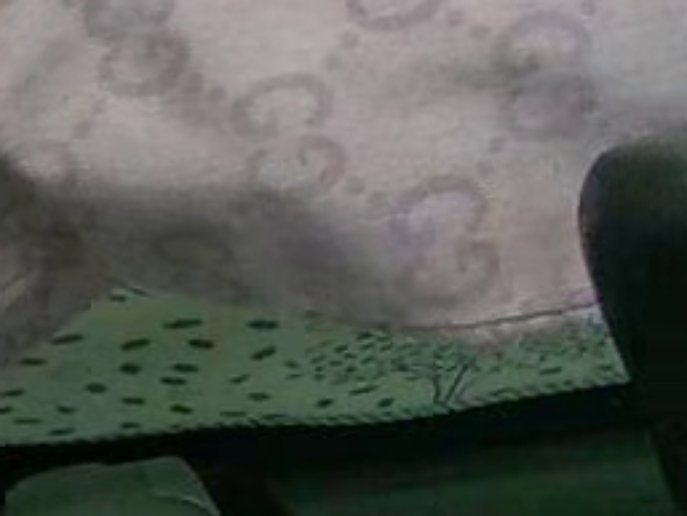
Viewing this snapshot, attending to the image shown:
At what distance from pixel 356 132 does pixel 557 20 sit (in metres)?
0.030

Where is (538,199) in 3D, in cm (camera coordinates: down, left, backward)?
(-0.8, -2.5, -14.5)

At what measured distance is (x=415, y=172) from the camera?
0.140m

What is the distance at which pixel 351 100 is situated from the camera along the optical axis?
137 mm

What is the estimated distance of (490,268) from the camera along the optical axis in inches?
5.69

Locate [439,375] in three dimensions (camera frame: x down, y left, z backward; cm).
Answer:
(3.3, -2.7, -32.7)

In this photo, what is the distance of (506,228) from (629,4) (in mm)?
33

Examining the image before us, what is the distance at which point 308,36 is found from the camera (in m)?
0.136

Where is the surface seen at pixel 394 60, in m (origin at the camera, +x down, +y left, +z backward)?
(-0.025, -0.006, -0.138)

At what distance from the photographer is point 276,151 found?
5.35 inches

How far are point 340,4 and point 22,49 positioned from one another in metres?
0.041

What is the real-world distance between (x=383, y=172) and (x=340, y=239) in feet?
0.033

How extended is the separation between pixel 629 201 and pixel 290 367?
21.2cm

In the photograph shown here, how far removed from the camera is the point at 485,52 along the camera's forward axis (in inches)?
5.53

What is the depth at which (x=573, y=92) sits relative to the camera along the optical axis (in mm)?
144

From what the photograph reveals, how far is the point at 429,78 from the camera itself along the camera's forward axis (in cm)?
13.9

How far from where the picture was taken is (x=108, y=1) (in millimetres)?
135

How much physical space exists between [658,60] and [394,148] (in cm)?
3.7
